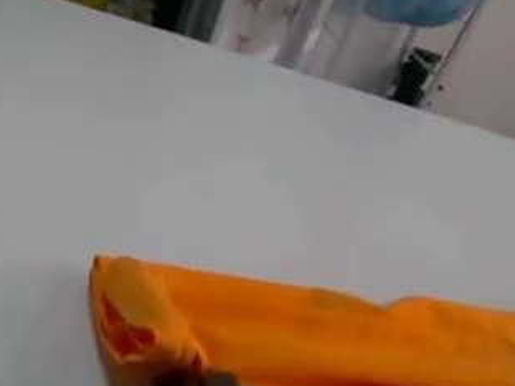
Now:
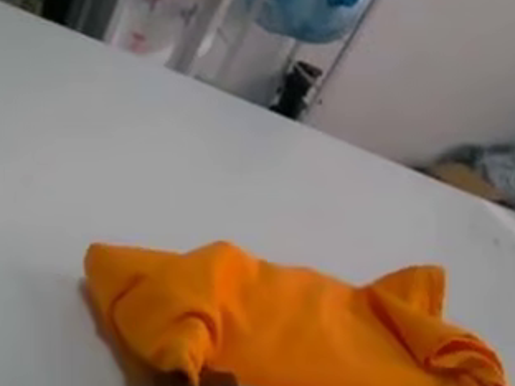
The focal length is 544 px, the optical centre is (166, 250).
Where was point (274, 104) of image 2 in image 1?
[391, 94]
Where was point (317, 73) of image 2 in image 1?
[435, 58]
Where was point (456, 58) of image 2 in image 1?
out of view
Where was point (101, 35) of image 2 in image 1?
[207, 39]
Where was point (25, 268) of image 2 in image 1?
[114, 221]
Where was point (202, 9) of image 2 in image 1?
[305, 5]
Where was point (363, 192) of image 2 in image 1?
[464, 164]
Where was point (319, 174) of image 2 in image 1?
[413, 148]
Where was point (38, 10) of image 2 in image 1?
[148, 24]
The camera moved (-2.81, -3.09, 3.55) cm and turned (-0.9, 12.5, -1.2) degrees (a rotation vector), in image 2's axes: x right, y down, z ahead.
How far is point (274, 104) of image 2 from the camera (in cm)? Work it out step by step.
Match in image 1: (391, 94)
Lens distortion: small
Corrected for the turn = (391, 94) rotated by (0.9, -12.5, 1.2) degrees = (265, 98)
Parallax in x = 265 − 274 = -9 px, too small to triangulate
Depth by eye ≈ 205.1 cm
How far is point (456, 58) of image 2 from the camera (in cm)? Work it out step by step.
Match in image 1: out of view, so can't triangulate
Depth by eye ≈ 215.8 cm
